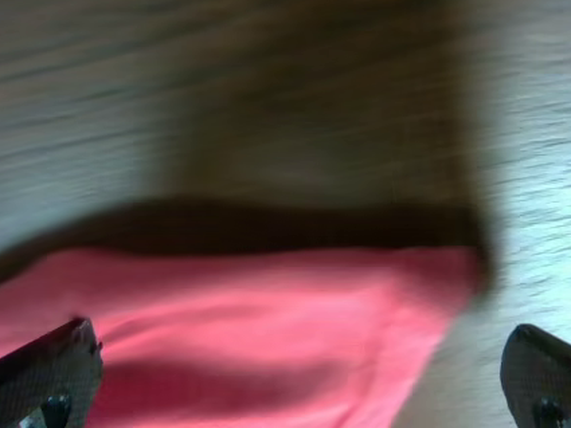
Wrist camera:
If we only count the gripper's forward direction, how far is the red fabric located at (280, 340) from the fingertips (metres)? Round it.
0.01 meters.
